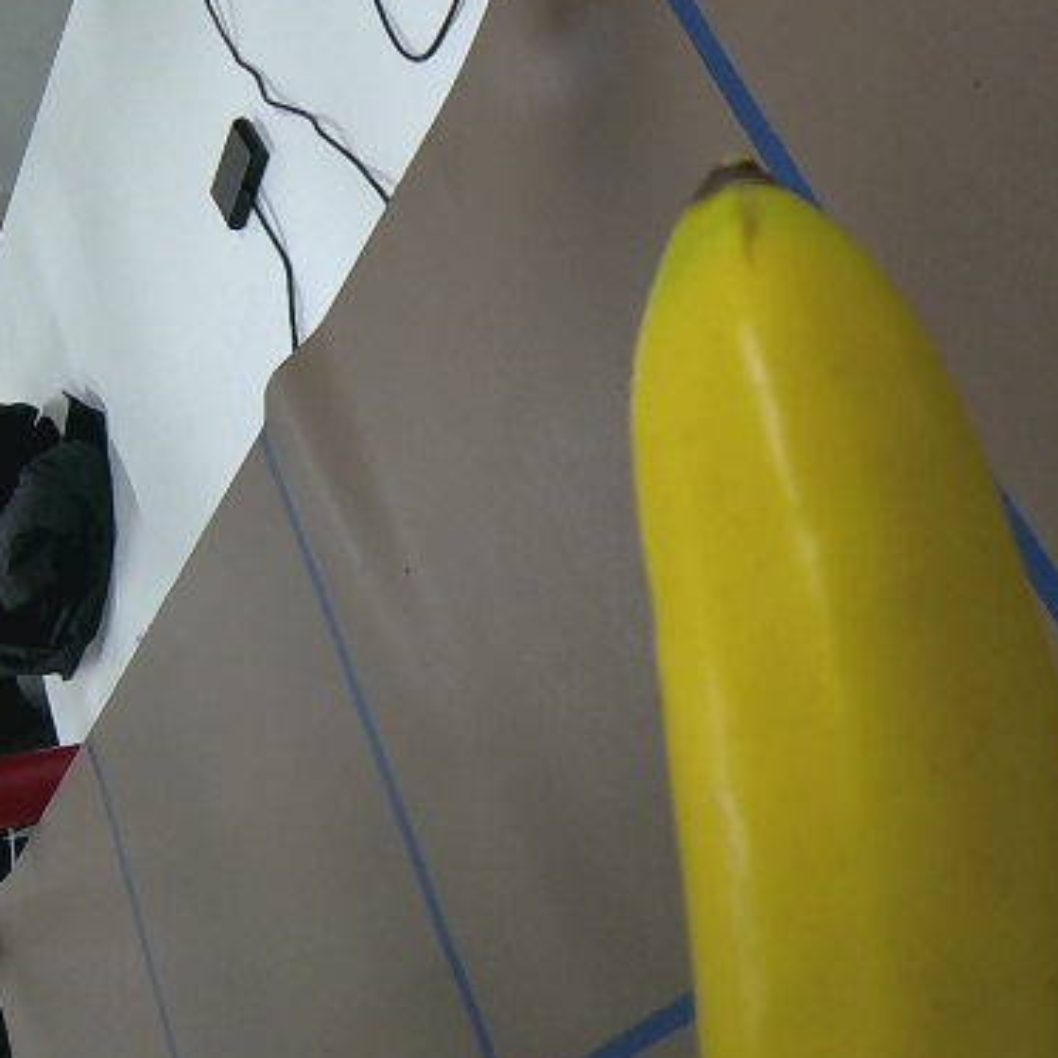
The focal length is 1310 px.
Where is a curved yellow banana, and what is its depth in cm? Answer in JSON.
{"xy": [900, 917], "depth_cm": 11.4}
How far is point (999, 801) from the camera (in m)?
0.119
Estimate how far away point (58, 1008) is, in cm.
110.3
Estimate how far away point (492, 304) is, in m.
0.596
